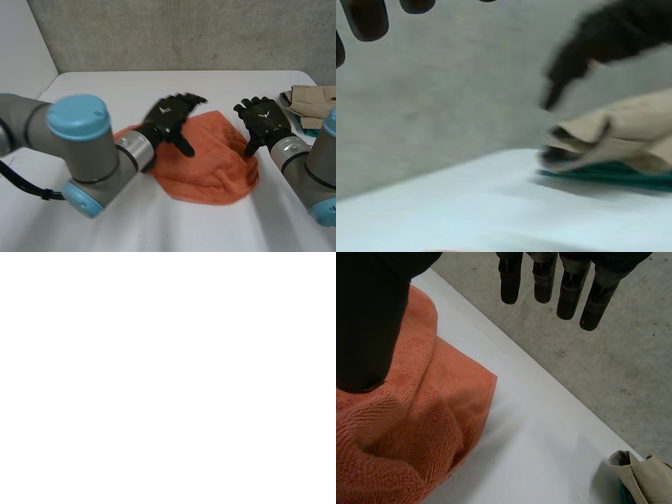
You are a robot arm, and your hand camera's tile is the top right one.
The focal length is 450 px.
Prompt: Am I right that point (556, 35) is closer to the camera than point (634, 220), or not? (Y/N)
Response: N

Prompt: More than 100 cm between the camera and point (478, 235)? (Y/N)
Response: N

Prompt: What's the straight distance from point (536, 102) over to point (372, 164)? Measure in centimetres. Tell me briefly.
Response: The distance is about 42.3 cm.

Prompt: Compute the depth of point (372, 164) in camera coordinates. Measure in centimetres. Tell me briefly.
Response: It's about 73.5 cm away.

Prompt: As seen in the photo, which lies farther from the camera: point (343, 75) or point (536, 102)? Tell me briefly.
Response: It would be point (536, 102).

